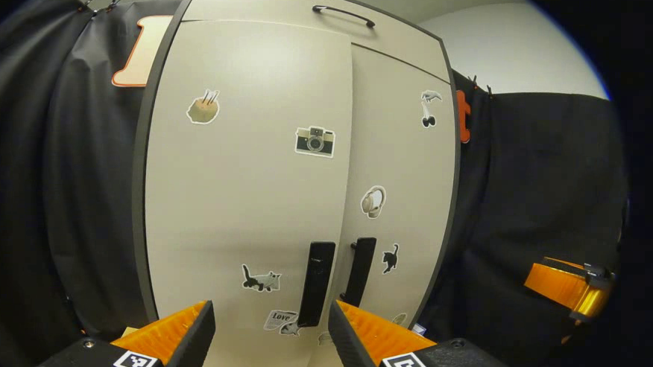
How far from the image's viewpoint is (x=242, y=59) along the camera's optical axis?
0.262m

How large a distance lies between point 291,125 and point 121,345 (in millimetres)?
290

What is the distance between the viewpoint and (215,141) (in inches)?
10.14

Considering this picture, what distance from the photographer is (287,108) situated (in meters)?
0.284

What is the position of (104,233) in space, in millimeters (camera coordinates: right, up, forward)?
(-617, -151, 443)

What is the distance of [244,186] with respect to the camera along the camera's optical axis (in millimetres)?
271

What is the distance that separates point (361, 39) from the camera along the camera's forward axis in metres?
0.351

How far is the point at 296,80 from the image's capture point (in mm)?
286

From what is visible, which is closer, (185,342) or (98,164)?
(185,342)

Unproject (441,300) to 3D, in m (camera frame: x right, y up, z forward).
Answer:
(0.620, -0.632, 0.973)

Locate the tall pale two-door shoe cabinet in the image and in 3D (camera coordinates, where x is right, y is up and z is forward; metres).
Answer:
(246, 190), at (-0.095, -0.008, 0.271)

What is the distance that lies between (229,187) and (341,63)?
0.250 metres

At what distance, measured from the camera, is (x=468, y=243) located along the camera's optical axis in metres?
0.971

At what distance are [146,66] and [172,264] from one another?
0.639m

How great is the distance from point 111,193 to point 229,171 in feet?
1.642

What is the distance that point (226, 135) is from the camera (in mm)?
262

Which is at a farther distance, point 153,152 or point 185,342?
point 153,152

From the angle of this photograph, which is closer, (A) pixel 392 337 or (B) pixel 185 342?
(B) pixel 185 342
